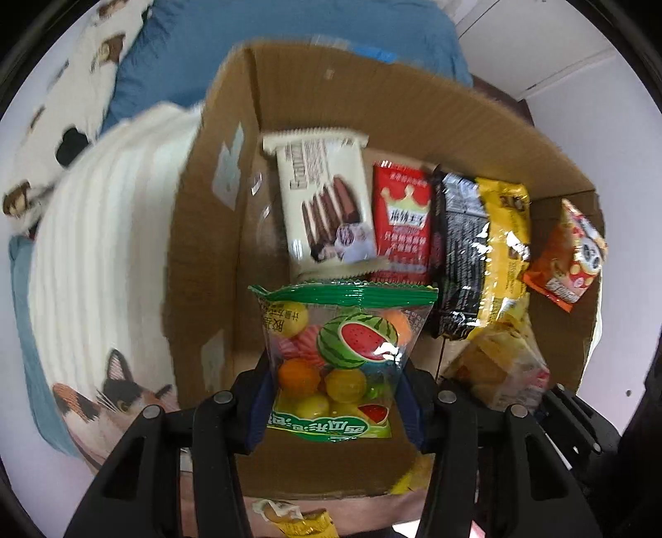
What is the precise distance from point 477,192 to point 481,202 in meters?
0.01

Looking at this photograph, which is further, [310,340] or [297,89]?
[297,89]

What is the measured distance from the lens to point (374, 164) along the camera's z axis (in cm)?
21.1

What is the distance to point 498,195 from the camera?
20.6cm

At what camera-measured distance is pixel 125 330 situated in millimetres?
164

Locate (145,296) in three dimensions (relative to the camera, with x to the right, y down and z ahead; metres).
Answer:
(-0.153, 0.013, 0.166)

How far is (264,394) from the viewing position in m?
0.09

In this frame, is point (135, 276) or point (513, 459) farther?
point (135, 276)

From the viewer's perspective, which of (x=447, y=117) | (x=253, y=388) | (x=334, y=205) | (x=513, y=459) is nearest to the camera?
(x=513, y=459)

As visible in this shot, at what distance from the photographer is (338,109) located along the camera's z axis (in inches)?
6.04

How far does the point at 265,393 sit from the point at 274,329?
0.03 meters

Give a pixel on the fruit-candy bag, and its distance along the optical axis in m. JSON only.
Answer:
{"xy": [339, 352], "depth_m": 0.088}

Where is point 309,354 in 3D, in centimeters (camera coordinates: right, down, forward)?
(-0.9, 2.7, 8.9)

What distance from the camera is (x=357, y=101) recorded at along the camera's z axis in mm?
140

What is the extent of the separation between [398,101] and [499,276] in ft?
0.56

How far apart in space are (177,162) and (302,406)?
0.641 ft

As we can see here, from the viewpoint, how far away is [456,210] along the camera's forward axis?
0.662 feet

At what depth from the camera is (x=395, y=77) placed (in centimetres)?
10.9
